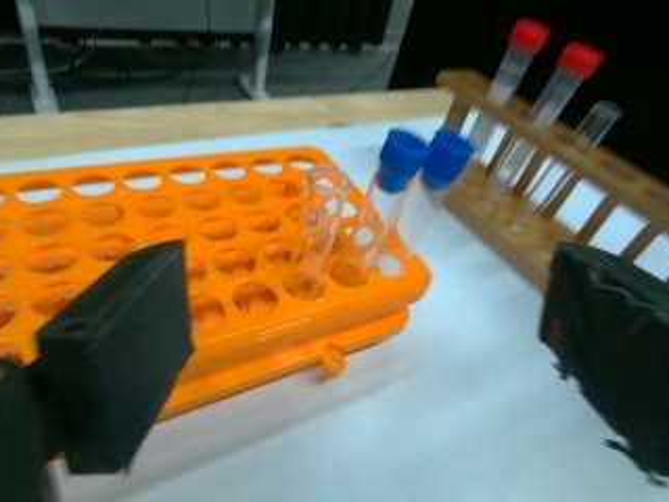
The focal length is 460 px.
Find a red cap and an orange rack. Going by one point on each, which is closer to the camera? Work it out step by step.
Red cap: at (580, 57), depth ≈ 26.0 cm
Orange rack: at (3, 241), depth ≈ 17.7 cm
Depths: 17.7 < 26.0
Answer: orange rack
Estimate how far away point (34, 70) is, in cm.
137.8
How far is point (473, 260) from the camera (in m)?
0.311
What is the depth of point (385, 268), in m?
0.207
